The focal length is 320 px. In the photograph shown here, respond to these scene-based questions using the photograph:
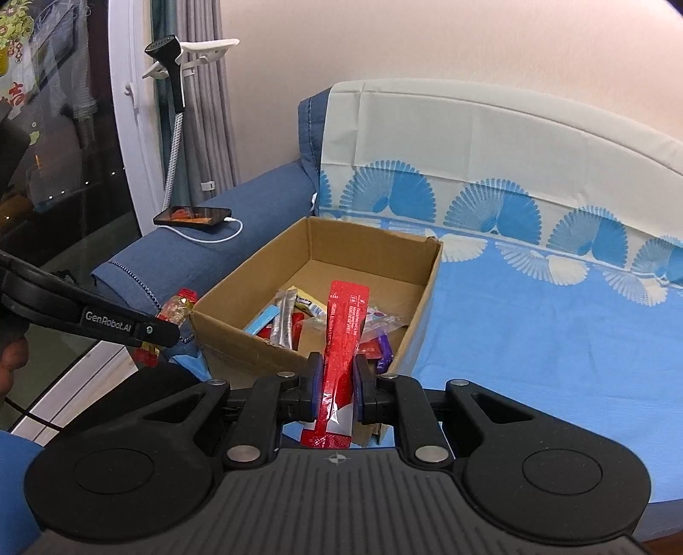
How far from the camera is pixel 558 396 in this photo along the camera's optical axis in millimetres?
383

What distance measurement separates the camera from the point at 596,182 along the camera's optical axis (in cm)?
59.3

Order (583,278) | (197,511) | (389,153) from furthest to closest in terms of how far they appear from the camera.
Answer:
(389,153) > (583,278) > (197,511)

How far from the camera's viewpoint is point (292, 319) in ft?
1.66

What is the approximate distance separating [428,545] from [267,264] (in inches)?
20.83

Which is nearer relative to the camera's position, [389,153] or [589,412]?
[589,412]

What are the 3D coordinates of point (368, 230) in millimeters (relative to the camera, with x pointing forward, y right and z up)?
(589, 54, 103)

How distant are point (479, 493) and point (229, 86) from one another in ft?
4.41

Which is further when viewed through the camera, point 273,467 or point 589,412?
point 589,412

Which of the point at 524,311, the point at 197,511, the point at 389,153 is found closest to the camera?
the point at 197,511

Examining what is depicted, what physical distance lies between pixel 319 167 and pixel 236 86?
0.58 m

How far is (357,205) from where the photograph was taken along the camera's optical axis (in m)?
0.87

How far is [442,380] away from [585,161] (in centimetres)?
67.5

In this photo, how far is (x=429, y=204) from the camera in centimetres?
79.8

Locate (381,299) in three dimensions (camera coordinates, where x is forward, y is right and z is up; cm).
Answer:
(56.8, 7.6, -2.4)

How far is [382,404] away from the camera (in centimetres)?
9.0

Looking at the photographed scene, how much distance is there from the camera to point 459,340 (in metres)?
0.51

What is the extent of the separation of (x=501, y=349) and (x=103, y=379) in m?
1.28

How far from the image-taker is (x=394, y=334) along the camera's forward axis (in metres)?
0.49

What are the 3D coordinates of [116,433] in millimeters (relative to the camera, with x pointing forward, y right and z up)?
(54, -51, -33)

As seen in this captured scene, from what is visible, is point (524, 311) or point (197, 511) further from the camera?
point (524, 311)

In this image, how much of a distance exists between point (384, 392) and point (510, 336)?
1.636 feet

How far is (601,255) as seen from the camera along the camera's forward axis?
64.9 cm
